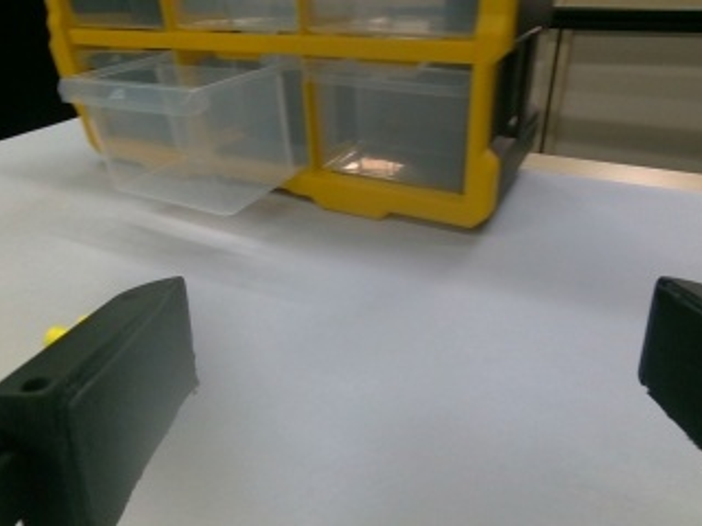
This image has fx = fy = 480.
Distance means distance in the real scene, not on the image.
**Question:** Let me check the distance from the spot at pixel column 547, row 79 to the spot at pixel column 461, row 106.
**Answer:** They're about 1247 mm apart.

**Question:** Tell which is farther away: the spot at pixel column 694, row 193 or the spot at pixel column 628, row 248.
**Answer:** The spot at pixel column 694, row 193, by depth.

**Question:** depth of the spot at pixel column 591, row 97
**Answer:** About 1303 mm.

